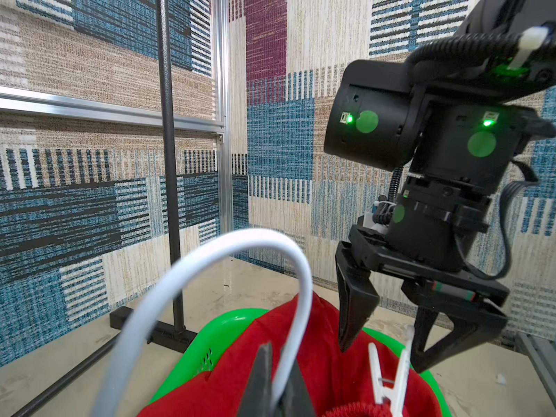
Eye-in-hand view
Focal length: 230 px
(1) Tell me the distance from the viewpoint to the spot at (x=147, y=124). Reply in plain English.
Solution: Close to 0.533 metres.
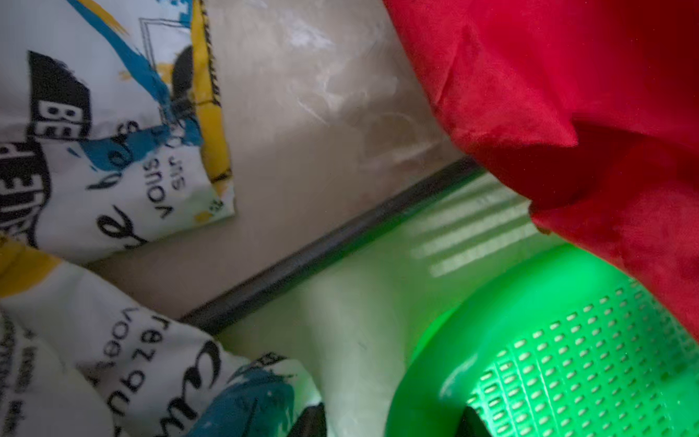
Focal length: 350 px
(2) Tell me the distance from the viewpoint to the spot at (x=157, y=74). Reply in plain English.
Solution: Close to 0.149 metres.
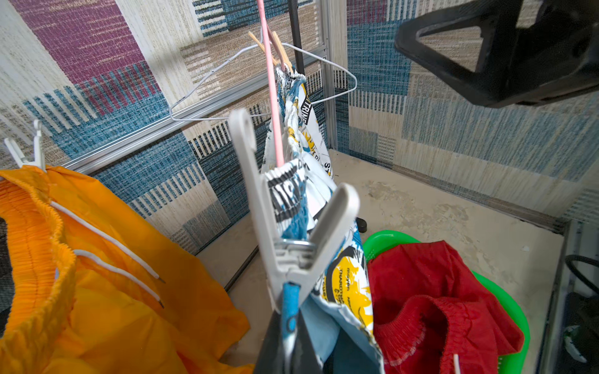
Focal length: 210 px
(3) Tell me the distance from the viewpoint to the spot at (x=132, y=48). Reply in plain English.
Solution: Close to 0.418 metres.
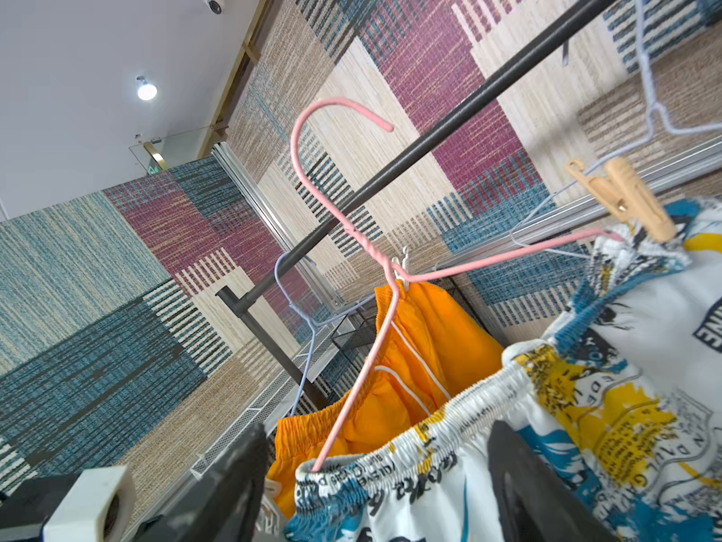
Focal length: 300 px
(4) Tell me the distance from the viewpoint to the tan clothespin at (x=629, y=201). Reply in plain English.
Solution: Close to 0.182 metres.
